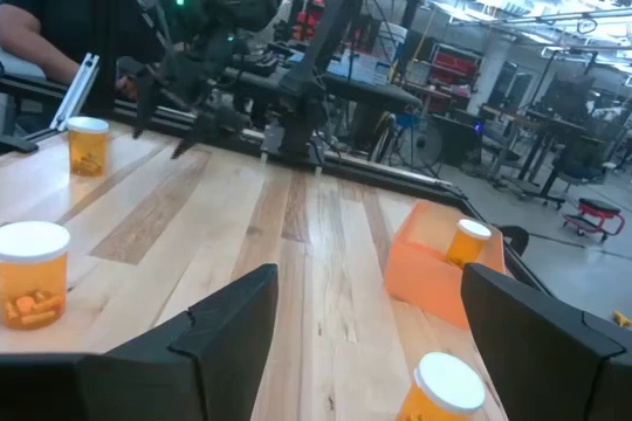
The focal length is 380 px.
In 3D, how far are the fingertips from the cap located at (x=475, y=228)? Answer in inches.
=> 17.7
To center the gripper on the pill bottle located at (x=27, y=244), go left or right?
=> left
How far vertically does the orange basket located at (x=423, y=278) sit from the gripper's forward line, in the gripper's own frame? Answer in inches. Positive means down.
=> 6.4
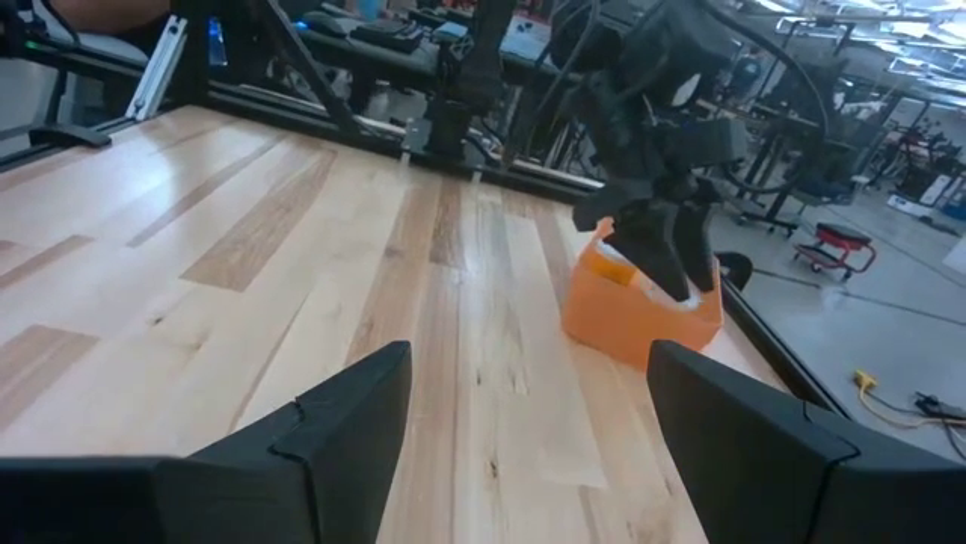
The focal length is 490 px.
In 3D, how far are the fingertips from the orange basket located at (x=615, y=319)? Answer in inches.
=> 12.9
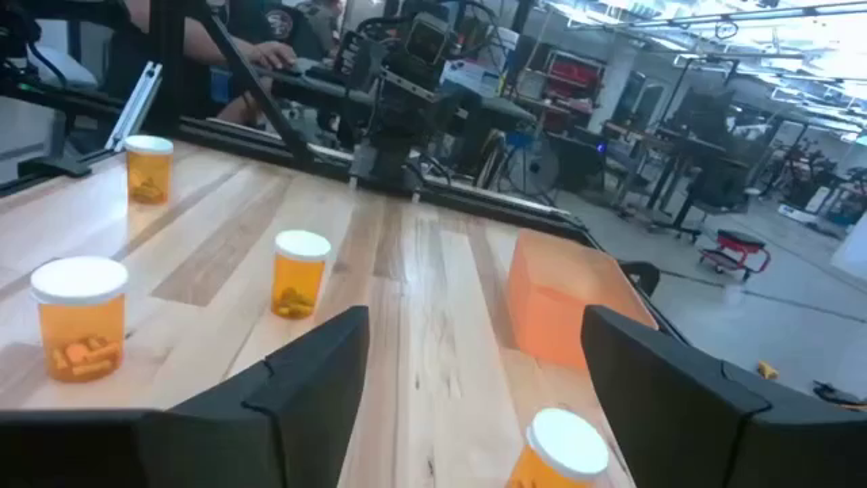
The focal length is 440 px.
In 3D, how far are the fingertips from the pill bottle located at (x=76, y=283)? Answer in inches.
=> 10.2
